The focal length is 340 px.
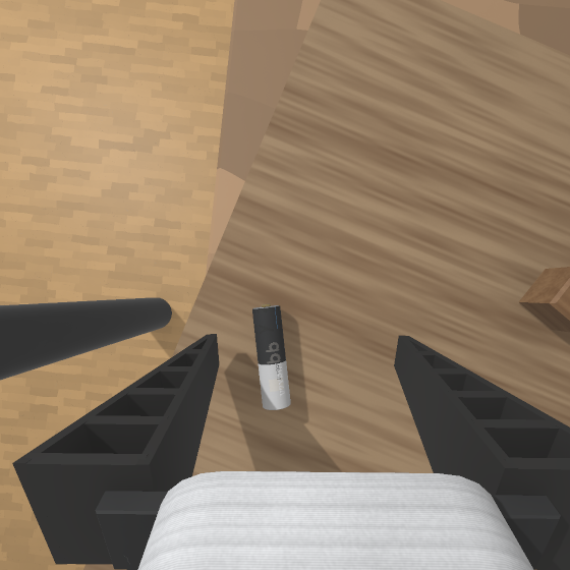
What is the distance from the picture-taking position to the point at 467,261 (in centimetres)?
18.3

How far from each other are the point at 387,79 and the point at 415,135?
0.034 m

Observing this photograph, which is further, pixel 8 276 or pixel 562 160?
pixel 8 276

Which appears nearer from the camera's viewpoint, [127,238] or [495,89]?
[495,89]

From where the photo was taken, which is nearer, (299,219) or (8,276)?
(299,219)

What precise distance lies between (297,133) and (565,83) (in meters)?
0.149

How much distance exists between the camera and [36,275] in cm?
95.4

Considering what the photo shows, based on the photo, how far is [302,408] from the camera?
179 mm

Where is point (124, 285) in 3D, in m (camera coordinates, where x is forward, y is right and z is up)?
(0.960, -0.453, -0.001)

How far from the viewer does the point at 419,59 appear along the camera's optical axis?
0.603ft

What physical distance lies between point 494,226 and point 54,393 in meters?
1.128

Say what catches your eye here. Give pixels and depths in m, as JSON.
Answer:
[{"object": "battery", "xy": [271, 357], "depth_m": 0.165}, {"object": "cube", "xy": [551, 298], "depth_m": 0.162}]

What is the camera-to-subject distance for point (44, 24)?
967mm

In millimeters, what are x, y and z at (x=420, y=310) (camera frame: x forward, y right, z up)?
(181, 73, -14)

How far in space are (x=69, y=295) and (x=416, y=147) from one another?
1.032 meters

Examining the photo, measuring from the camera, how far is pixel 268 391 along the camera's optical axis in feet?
0.542

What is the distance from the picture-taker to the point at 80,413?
95.0 cm

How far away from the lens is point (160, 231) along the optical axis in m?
0.965
